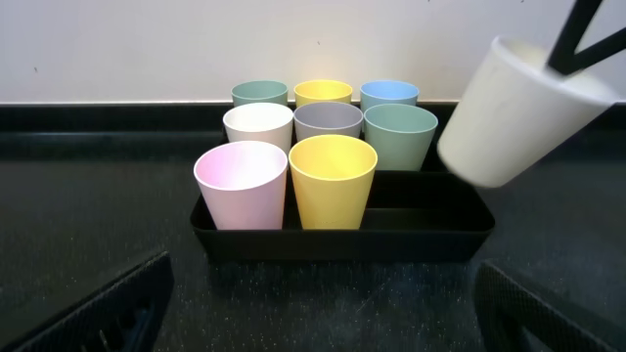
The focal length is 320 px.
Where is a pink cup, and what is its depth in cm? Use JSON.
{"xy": [240, 170], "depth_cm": 28.6}
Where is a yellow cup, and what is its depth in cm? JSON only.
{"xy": [334, 159], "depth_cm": 29.5}
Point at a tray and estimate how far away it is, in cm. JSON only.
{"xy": [428, 223], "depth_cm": 32.2}
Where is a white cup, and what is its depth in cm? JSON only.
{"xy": [514, 140], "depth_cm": 20.4}
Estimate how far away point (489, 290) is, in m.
0.089
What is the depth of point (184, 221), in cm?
33.5
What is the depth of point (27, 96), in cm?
49.0
